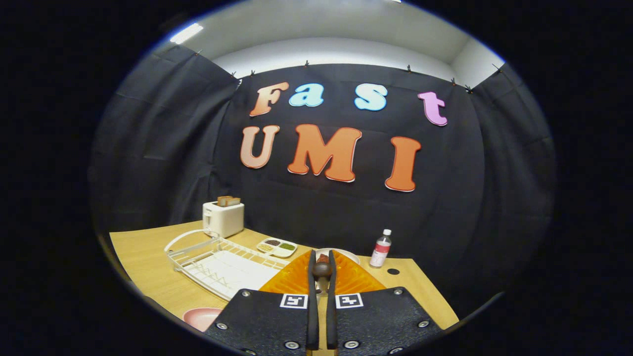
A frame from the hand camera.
the dark spoon at x=322, y=271 distance from the white dish rack at x=217, y=262: 19 inches
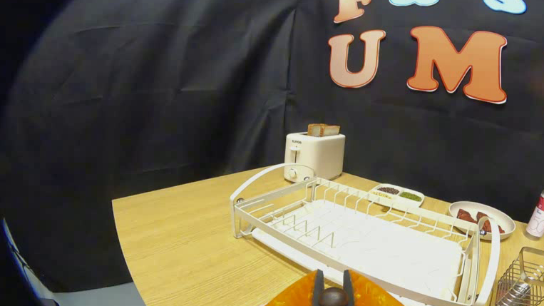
the dish rack at x=361, y=239 distance from pixel x=262, y=35: 43 inches
